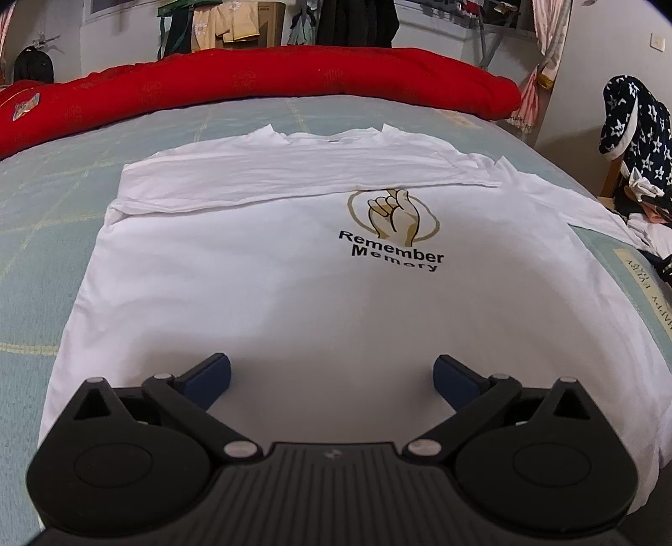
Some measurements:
So which is further, pixel x=296, y=268 or pixel x=563, y=109? Answer: Pixel x=563, y=109 is more distant.
So is pixel x=418, y=379 further from the camera than 10 in, would you say? (Y/N) Answer: N
Give me the range from the camera to pixel x=587, y=234. Measure in inches. No need to be exact. Answer: The depth is 12 in.
How far off is pixel x=418, y=379 from pixel x=271, y=115, in inches? No need to be exact. Answer: I get 19 in.
closer to camera: pixel x=219, y=214 or pixel x=428, y=455? Answer: Going with pixel x=428, y=455.
Where along the depth axis is pixel x=271, y=115, counting from the camera, in inches? No need to be exact. Answer: 18 in, roughly.
Measure pixel x=428, y=455 to pixel x=563, y=109, straight line. Measure in inches. No need to be exact. Answer: roughly 78 in
